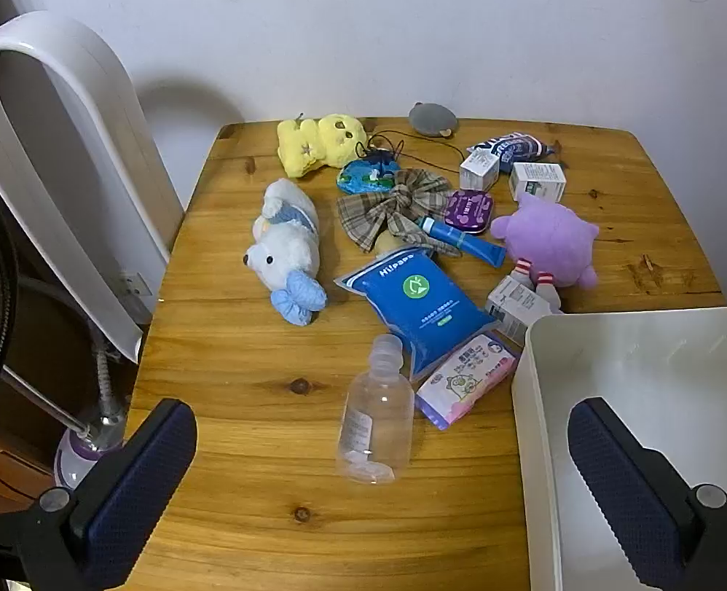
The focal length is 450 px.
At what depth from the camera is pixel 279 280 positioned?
1.347 feet

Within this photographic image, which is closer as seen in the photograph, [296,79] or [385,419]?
[385,419]

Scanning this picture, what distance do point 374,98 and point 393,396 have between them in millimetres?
468

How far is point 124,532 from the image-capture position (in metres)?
0.07

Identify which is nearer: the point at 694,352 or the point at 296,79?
the point at 694,352

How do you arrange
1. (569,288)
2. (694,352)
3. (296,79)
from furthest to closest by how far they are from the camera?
1. (296,79)
2. (569,288)
3. (694,352)

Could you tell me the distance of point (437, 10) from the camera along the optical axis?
518 mm

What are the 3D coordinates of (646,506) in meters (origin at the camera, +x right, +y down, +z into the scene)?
(0.054, 0.041, 0.067)

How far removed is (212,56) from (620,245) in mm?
623

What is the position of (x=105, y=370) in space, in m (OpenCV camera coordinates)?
(-0.547, 0.163, 0.834)

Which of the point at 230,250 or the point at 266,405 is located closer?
the point at 266,405

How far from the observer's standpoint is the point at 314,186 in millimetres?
551

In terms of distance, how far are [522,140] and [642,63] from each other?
0.28m

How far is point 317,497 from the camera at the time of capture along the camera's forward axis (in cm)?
33.9

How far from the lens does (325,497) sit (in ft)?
1.11

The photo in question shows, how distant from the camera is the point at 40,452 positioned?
0.77 m

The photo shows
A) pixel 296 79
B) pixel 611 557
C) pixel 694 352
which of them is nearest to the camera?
pixel 611 557

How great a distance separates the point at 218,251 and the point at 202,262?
23 mm

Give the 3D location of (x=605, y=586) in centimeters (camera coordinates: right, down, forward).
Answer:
(19.0, 23.8, 26.6)

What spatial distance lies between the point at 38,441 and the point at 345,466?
0.85 meters

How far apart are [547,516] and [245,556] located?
23.1 centimetres

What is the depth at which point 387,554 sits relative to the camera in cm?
30.7

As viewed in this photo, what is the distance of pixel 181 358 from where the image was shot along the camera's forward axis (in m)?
0.42
